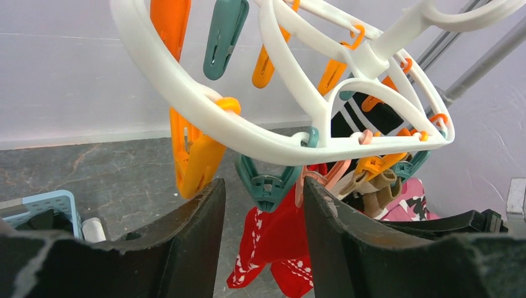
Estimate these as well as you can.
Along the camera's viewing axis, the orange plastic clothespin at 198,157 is 11.6cm out.
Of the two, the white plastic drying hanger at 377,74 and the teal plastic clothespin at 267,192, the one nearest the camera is the teal plastic clothespin.
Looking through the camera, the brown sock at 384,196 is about 26.1cm away.
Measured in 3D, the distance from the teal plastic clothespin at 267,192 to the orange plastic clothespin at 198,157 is 4.6cm.
